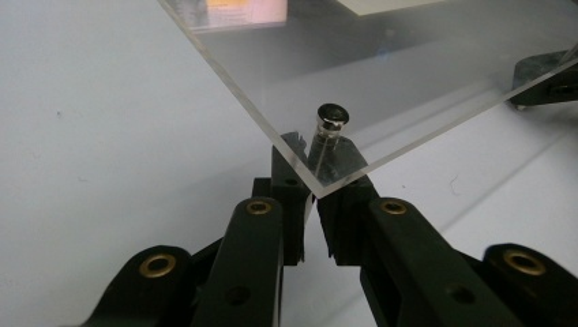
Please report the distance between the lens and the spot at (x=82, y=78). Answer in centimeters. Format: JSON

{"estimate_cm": 13.9}

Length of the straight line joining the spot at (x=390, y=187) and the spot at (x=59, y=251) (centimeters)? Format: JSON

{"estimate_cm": 14.3}

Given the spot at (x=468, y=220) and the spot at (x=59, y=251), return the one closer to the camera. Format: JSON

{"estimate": "spot at (x=59, y=251)"}

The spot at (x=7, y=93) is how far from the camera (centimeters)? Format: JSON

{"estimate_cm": 12.6}

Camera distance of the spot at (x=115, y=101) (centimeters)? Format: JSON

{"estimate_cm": 13.7}

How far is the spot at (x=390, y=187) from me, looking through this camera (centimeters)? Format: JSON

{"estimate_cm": 15.3}

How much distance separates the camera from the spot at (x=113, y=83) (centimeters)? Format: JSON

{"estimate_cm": 14.2}

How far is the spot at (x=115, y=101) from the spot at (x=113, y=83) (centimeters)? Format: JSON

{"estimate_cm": 1.1}

